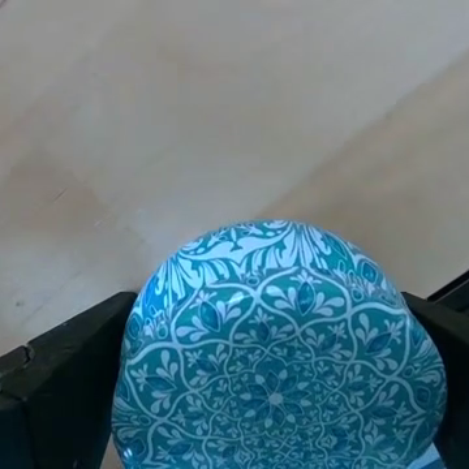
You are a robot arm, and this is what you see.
In 3D, how far are the fingertips from the short round blue patterned holder at 284,370?
34 mm
